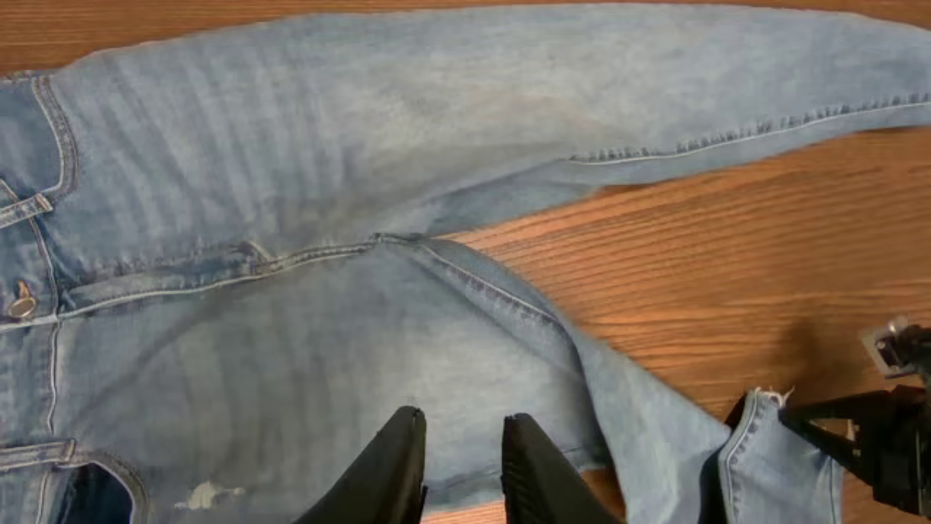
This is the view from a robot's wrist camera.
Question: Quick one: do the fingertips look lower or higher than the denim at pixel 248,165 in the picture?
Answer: lower

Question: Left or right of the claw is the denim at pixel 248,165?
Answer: left

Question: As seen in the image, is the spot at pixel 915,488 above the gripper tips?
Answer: no

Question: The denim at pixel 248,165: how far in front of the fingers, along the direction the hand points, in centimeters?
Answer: 29.1

